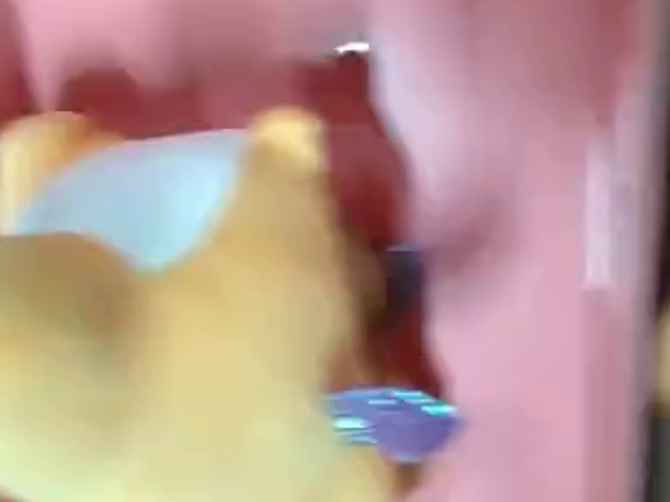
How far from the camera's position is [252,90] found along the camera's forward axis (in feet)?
1.09

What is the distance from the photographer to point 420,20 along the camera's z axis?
30.6cm

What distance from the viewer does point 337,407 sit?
9.59 inches

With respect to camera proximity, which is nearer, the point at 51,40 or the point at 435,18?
the point at 435,18

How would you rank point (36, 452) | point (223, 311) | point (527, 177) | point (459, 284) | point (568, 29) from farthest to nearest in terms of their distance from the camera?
point (459, 284), point (527, 177), point (568, 29), point (223, 311), point (36, 452)

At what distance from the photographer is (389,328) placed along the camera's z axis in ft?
1.18

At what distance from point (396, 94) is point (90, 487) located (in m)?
0.18

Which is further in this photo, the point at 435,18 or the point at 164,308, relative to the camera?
the point at 435,18

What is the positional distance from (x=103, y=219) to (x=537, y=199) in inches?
6.50

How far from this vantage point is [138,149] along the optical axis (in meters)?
0.25

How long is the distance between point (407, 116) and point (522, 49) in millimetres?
50

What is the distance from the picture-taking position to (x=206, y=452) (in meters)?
0.22

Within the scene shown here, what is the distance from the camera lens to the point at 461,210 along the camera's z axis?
0.33 metres

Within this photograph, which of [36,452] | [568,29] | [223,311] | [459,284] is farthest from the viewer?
[459,284]

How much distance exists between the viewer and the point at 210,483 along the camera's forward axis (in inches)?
8.82

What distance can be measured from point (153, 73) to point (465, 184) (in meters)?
0.13

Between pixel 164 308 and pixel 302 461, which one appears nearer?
pixel 164 308

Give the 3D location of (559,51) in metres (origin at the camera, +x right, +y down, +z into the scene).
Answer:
(0.081, -0.073, 0.299)

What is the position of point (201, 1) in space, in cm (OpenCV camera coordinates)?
(-4.8, -9.2, 32.1)

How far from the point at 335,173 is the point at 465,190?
52mm

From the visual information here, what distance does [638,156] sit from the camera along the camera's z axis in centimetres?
22.7

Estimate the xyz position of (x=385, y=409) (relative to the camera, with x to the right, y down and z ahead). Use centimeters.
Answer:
(1.6, 4.8, 25.7)

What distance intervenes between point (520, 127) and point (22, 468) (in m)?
0.20
